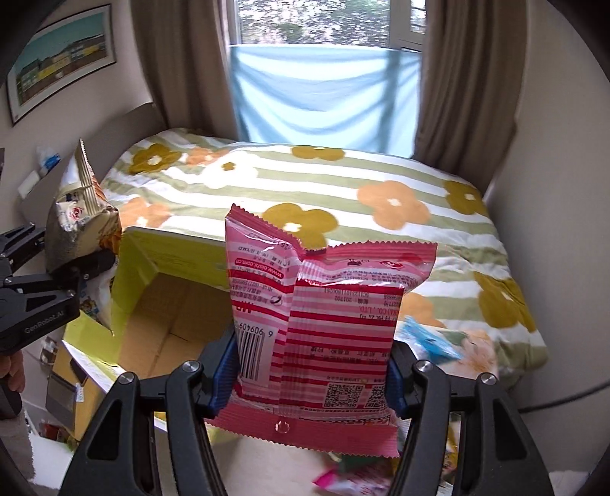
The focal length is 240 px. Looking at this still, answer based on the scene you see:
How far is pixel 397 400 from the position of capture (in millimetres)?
65

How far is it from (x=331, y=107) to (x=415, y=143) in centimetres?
51.3

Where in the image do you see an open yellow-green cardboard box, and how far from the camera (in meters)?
[168, 324], 0.358 meters

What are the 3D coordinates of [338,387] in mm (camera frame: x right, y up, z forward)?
(13, -50, 82)

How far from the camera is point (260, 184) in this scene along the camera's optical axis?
90.7cm

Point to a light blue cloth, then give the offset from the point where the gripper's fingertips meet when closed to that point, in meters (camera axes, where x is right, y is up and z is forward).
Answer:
[320, 95], offset (0.088, 0.974, 0.955)

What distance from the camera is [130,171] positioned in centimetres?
89.8

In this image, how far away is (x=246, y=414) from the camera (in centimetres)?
9.3

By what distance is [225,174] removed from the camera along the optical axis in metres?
0.94

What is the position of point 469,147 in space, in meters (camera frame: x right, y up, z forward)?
(0.871, 0.606, 0.906)

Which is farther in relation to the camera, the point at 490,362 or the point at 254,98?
the point at 254,98

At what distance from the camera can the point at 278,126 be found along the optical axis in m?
1.29

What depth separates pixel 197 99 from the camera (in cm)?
113.3

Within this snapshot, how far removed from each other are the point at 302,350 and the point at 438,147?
130.4 cm

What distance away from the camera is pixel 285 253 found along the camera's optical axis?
10.5 centimetres

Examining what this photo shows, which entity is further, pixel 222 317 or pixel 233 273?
pixel 222 317

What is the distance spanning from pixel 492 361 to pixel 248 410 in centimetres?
42.2

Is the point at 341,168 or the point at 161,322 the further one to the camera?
the point at 341,168

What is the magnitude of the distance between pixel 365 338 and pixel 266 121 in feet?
5.00
